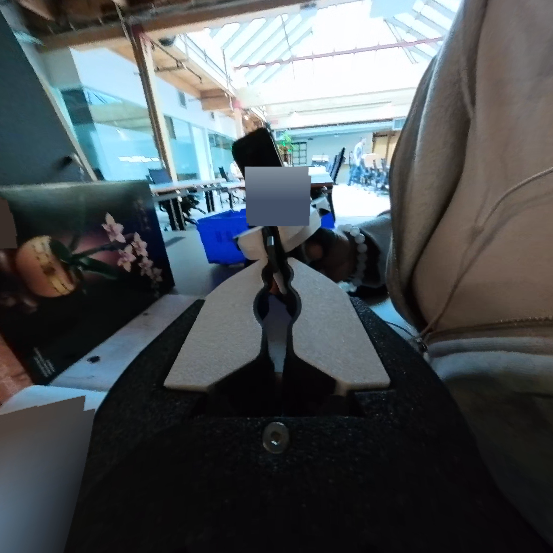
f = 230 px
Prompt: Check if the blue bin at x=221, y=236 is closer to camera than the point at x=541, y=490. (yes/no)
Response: no

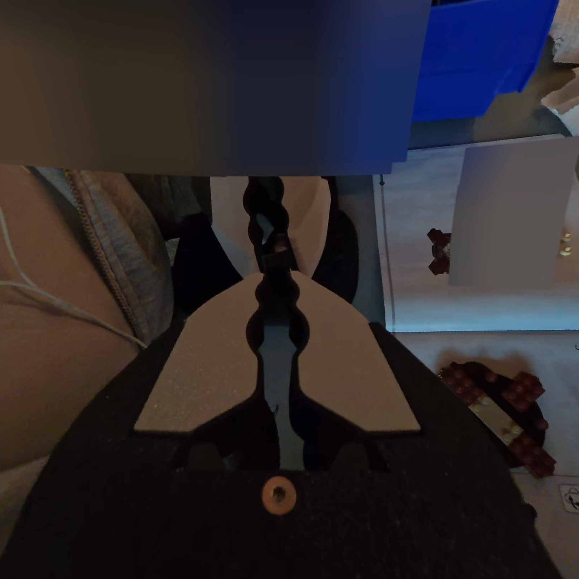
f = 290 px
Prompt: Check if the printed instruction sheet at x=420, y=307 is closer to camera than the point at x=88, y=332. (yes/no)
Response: no

